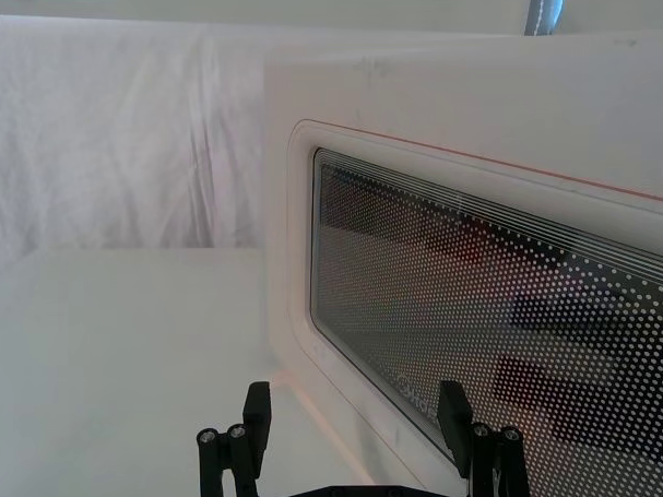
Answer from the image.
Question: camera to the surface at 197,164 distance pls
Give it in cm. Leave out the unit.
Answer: 64.7

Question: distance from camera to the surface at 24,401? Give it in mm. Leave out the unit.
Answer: 334

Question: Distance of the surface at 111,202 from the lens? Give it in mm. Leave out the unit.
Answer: 652

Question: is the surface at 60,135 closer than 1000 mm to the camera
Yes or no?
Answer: yes

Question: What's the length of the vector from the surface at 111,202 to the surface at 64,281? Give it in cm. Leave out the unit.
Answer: 17.7

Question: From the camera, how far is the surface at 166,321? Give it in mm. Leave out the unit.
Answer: 442

